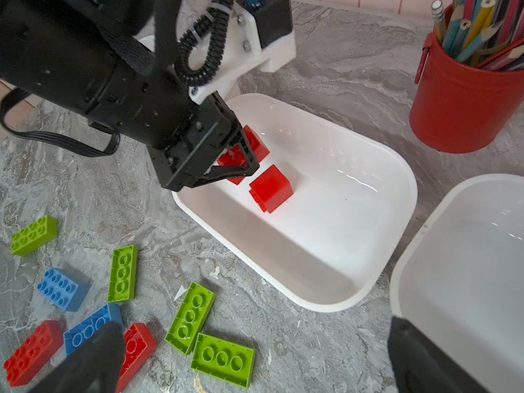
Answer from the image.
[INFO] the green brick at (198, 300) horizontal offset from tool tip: Left 7.2 cm.
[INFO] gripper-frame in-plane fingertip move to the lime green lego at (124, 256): Left 18.2 cm, down 16.1 cm.
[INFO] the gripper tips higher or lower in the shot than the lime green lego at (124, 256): Lower.
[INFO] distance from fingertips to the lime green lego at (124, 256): 33.0 cm.
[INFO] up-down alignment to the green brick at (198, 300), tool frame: Down 17.0 cm.
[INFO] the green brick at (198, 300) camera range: 31.8 cm.
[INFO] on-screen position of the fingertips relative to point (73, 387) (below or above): Above.
